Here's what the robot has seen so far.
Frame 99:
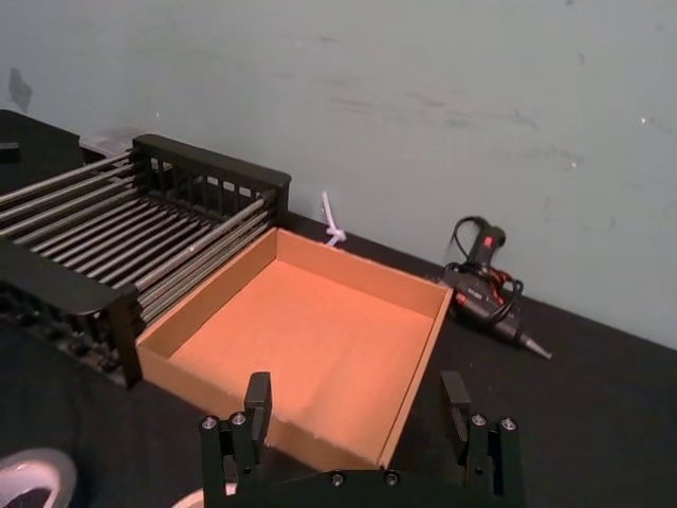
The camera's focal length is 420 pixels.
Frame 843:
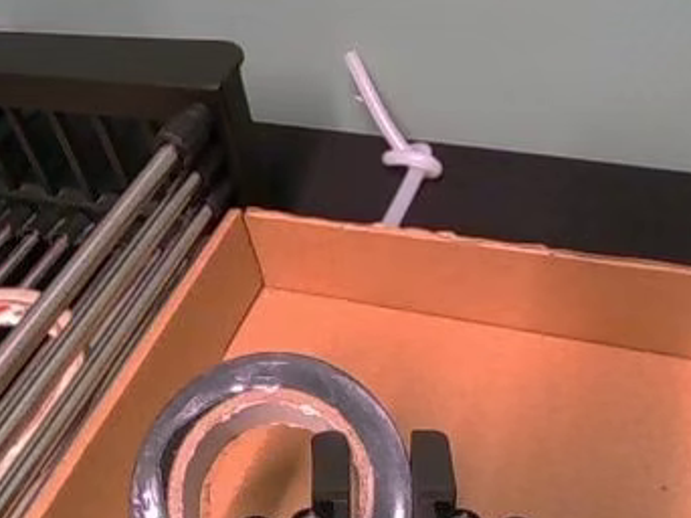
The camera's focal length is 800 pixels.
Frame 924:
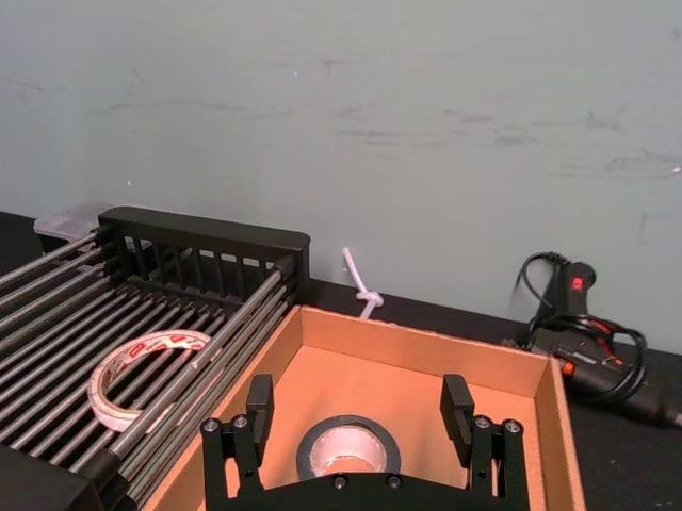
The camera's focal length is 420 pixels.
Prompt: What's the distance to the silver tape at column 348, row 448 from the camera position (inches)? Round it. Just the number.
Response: 10

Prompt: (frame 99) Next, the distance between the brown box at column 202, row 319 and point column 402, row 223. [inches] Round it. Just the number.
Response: 10

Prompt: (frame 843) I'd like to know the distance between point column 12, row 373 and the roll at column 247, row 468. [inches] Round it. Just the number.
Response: 3

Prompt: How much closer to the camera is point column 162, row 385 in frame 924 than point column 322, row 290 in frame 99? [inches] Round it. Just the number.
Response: 5

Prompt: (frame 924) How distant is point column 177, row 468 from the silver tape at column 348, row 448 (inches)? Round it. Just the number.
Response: 4

